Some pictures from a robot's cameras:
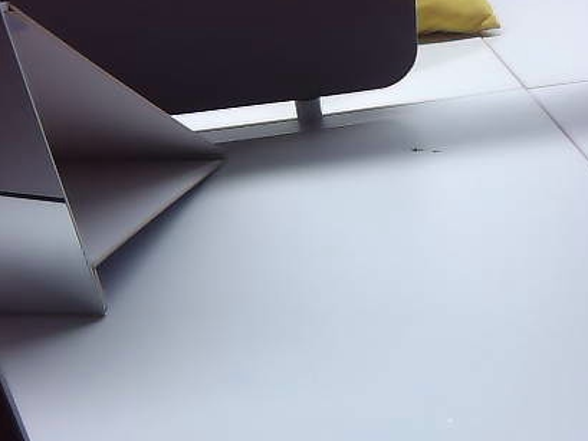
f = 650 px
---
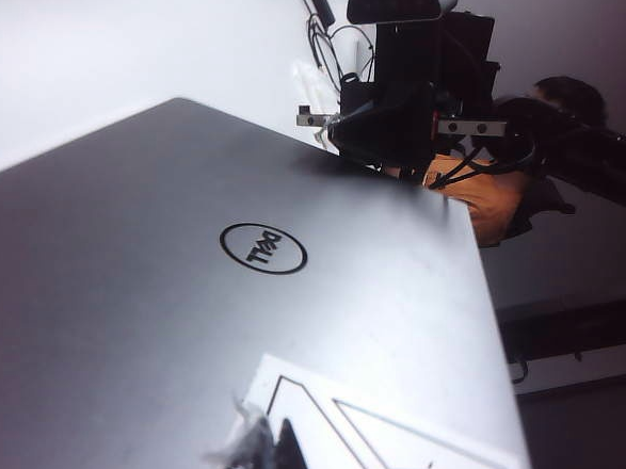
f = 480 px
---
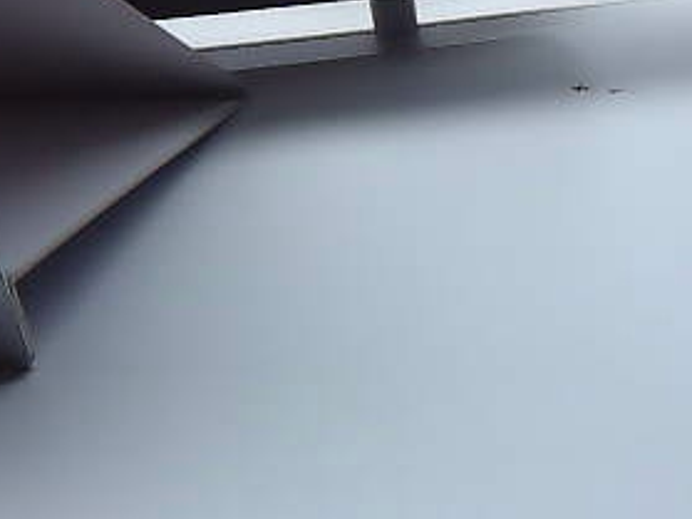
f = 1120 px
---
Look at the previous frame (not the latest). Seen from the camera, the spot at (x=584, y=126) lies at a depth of four hundred fourteen millimetres.
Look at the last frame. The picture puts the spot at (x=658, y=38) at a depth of five hundred sixty-one millimetres.
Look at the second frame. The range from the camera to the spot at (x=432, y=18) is three hundred thirty-five millimetres.
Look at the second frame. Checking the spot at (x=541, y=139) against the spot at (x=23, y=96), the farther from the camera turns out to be the spot at (x=541, y=139).
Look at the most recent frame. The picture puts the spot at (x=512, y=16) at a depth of six hundred sixteen millimetres.
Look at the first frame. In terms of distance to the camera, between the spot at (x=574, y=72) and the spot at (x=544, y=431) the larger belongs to the spot at (x=574, y=72).
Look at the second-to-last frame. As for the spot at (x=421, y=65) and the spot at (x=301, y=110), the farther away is the spot at (x=301, y=110).
